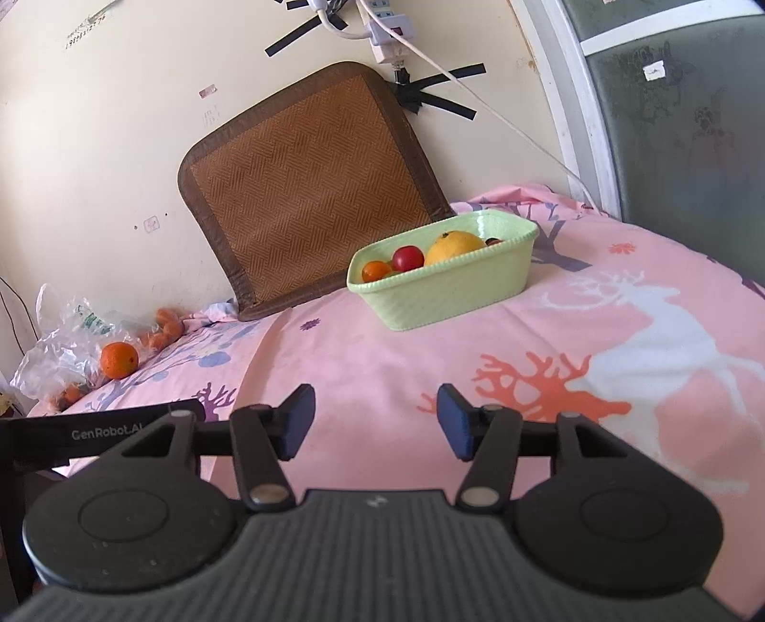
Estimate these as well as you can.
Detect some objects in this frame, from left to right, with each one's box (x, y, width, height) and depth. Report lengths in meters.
- orange fruit: [100, 342, 39, 38], 0.461 m
- orange fruit: [148, 332, 23, 19], 0.552 m
- orange fruit: [155, 308, 24, 19], 0.589 m
- orange fruit: [163, 321, 21, 22], 0.585 m
- brown woven seat cushion: [179, 63, 272, 257], 0.523 m
- light green plastic basket: [347, 210, 191, 121], 0.278 m
- white power strip: [357, 0, 53, 65], 0.440 m
- orange fruit: [361, 261, 31, 22], 0.339 m
- red fruit: [391, 245, 34, 27], 0.321 m
- yellow fruit: [424, 231, 62, 35], 0.293 m

